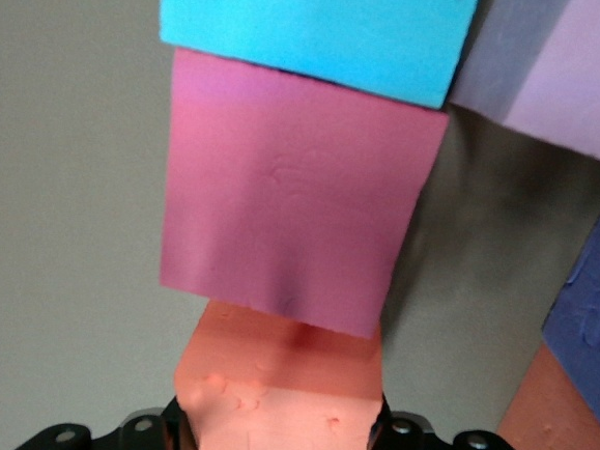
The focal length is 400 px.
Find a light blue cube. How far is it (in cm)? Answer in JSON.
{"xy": [317, 37], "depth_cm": 7.9}
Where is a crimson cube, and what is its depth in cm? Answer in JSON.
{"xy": [295, 203], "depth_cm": 9.4}
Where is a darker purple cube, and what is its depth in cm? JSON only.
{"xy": [597, 306], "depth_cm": 13.7}
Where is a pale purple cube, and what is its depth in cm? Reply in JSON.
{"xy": [582, 80], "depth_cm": 7.8}
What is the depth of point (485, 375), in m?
0.178
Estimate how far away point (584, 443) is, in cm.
13.4
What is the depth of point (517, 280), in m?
0.157
